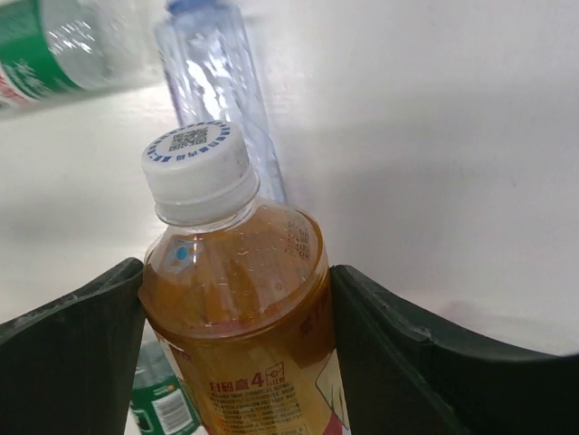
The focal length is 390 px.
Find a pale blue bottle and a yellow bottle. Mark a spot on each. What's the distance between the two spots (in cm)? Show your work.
Pale blue bottle: pixel (202, 38), depth ≈ 26.9 cm
Yellow bottle: pixel (236, 290), depth ≈ 10.7 cm
Offset in the image plane ≈ 14.6 cm
Depth offset = 26.9 - 10.7 = 16.2 cm
Total distance = √(offset in the image plane² + depth offset²) = √(14.6² + 16.2²) = 21.8 cm
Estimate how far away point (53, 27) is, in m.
0.227
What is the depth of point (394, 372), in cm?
7.8
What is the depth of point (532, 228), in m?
0.268
